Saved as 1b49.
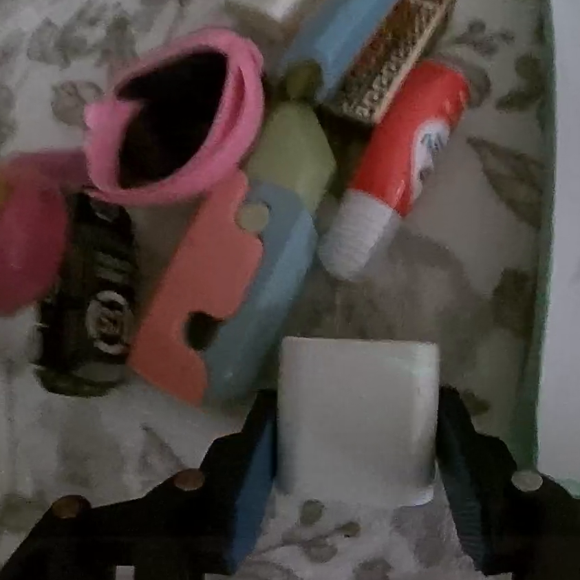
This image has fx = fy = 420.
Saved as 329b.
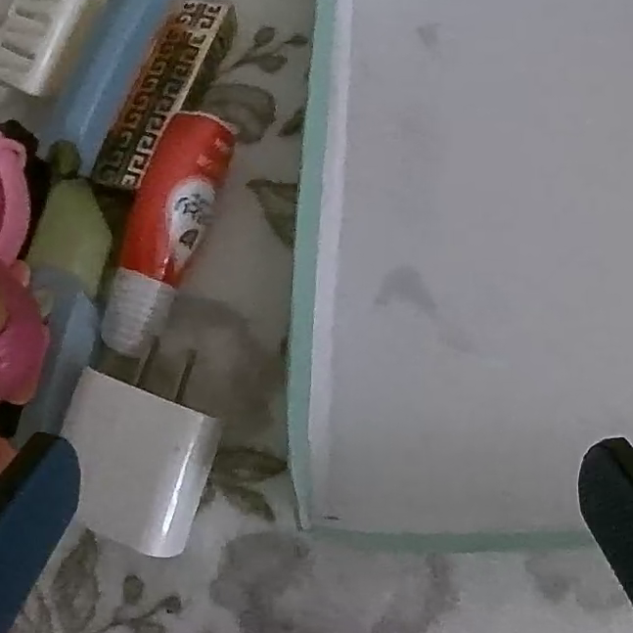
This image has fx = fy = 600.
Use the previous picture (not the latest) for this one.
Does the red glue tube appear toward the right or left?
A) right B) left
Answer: A)
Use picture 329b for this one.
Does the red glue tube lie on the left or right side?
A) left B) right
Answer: A)
